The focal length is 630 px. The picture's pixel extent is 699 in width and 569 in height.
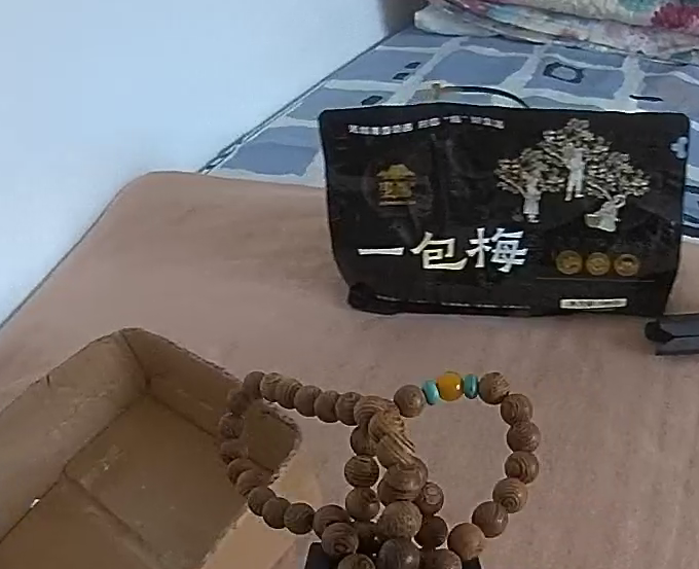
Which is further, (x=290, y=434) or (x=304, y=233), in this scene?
(x=304, y=233)

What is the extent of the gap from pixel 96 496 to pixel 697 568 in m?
0.347

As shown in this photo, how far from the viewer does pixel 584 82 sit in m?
0.842

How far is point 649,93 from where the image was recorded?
808mm

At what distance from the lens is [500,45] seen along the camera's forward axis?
0.995 m

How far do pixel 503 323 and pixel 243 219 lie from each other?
268 mm

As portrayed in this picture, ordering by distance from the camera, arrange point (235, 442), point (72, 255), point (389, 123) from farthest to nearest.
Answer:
point (72, 255) → point (389, 123) → point (235, 442)

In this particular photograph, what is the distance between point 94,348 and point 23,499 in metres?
0.107

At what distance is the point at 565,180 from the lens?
1.261 ft

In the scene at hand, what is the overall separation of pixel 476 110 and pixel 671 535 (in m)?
0.271

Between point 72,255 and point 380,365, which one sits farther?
point 72,255

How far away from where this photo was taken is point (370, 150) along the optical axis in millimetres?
405

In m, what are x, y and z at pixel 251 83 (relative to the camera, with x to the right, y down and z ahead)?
(-0.132, -0.273, 0.818)

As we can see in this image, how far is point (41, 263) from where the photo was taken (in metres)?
0.569

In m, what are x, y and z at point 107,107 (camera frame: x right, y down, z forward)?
(-0.250, -0.192, 0.611)

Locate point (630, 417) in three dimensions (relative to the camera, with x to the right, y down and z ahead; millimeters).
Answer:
(172, 77, 353)

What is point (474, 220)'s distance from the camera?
0.412 m

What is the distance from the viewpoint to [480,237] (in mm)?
416

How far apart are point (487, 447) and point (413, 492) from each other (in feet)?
0.853

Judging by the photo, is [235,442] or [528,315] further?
[528,315]

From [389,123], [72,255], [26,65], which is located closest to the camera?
[389,123]

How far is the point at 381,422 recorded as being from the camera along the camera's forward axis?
11.7 cm

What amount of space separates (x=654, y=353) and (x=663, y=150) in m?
0.137
